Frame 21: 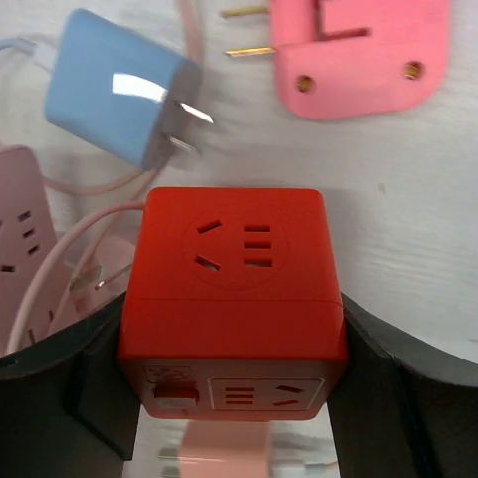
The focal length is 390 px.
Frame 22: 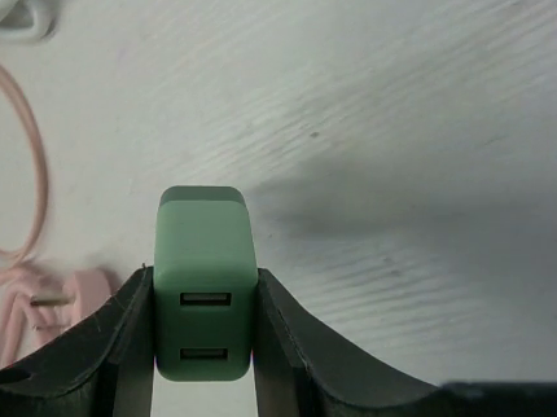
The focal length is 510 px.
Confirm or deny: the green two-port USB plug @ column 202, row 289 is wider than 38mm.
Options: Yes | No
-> No
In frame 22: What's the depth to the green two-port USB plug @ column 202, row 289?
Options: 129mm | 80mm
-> 129mm
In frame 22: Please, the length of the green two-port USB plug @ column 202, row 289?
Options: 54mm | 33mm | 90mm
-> 54mm
